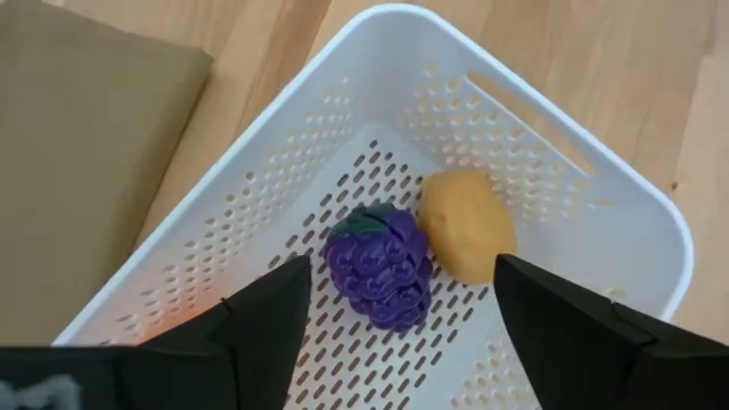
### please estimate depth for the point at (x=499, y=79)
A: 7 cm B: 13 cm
B

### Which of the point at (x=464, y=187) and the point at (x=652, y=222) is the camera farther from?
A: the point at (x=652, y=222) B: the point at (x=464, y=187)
B

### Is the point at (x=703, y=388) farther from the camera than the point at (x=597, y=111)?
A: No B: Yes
A

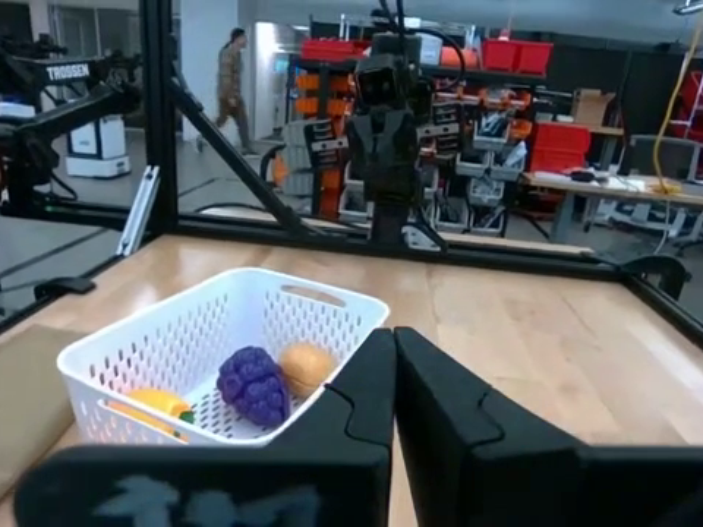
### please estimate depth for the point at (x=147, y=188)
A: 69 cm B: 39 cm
A

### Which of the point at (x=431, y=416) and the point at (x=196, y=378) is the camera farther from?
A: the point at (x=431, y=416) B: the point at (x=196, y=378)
B

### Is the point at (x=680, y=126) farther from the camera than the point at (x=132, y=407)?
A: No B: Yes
B

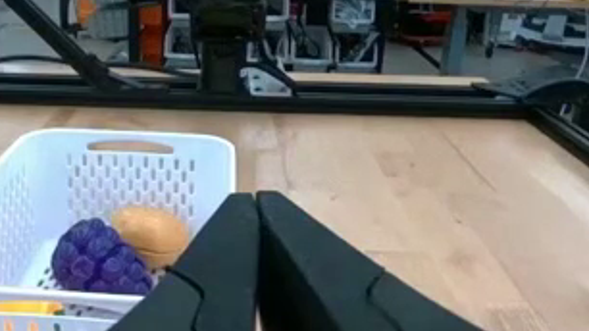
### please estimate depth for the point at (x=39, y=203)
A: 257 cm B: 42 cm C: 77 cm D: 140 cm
B

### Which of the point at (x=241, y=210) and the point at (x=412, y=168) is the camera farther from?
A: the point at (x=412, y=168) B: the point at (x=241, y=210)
A

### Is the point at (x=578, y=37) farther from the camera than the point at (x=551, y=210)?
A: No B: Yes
B

